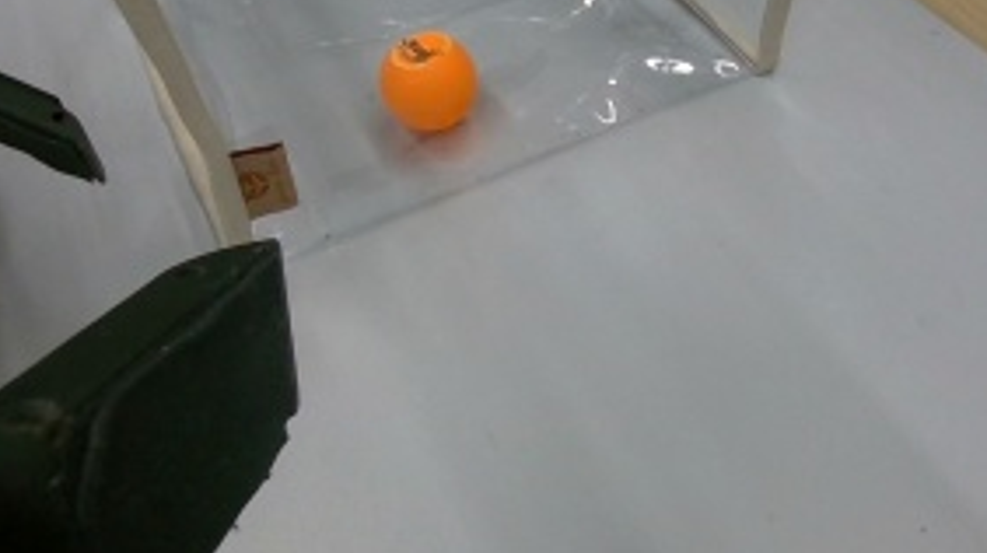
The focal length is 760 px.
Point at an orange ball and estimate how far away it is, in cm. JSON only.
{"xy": [428, 75], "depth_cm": 29.8}
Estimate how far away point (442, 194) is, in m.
0.307
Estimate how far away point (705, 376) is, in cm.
26.0
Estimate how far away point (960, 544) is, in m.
0.228
